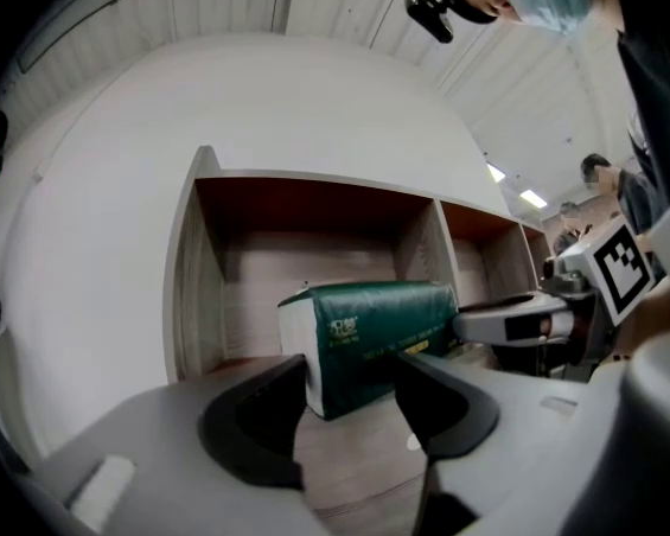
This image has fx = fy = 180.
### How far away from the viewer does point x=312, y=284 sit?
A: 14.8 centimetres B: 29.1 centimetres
B

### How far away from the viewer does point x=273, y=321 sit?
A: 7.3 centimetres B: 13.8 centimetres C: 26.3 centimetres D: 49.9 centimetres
C

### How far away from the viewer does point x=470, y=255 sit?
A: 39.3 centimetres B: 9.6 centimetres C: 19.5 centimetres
A

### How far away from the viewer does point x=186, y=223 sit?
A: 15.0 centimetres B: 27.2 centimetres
A

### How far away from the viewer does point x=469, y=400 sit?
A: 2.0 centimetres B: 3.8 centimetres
B

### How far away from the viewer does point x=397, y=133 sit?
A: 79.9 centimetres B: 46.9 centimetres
B

